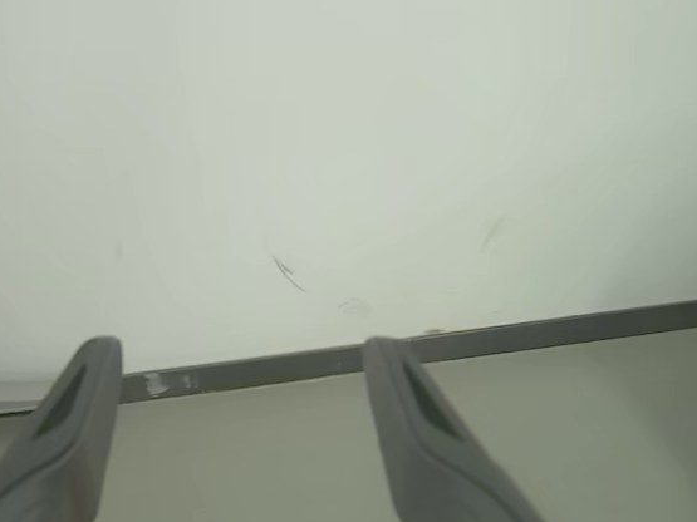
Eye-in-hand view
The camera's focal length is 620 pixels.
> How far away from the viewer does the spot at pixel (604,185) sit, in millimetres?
~809 mm.
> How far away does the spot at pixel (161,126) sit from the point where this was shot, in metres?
~0.663 m.
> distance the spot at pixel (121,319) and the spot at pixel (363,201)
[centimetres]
~34.4 cm.
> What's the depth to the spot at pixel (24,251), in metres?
~0.690 m.
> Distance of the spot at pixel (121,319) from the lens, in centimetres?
~75.9 cm.
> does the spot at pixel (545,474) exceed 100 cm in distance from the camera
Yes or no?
No.
